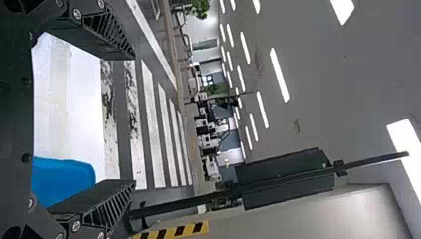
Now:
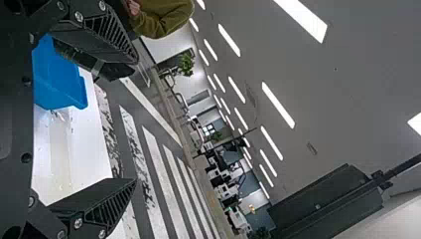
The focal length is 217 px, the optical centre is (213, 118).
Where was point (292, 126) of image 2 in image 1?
[286, 100]
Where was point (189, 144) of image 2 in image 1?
[184, 90]
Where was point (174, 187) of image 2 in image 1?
[159, 126]
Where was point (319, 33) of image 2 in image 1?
[343, 13]
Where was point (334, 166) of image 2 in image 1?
[310, 147]
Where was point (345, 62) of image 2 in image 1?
[356, 52]
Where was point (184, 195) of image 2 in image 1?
[167, 135]
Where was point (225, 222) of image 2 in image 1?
[200, 168]
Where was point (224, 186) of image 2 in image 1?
[207, 137]
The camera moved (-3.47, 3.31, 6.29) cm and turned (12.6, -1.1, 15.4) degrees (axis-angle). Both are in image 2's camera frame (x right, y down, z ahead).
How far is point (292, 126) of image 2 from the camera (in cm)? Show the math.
In image 1: (286, 100)
Lens distortion: small
Corrected for the turn = (286, 100) rotated by (-12.6, 1.1, -15.4) degrees = (289, 128)
Disparity in x = 289 - 292 = -3 px, too small to triangulate
Estimated depth ~ 459.3 cm
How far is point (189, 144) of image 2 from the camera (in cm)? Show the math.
In image 1: (184, 90)
Lens distortion: small
Corrected for the turn = (184, 90) rotated by (-12.6, 1.1, -15.4) degrees = (188, 146)
Disparity in y = 146 - 144 = 2 px, too small to triangulate
Estimated depth ~ 749.6 cm
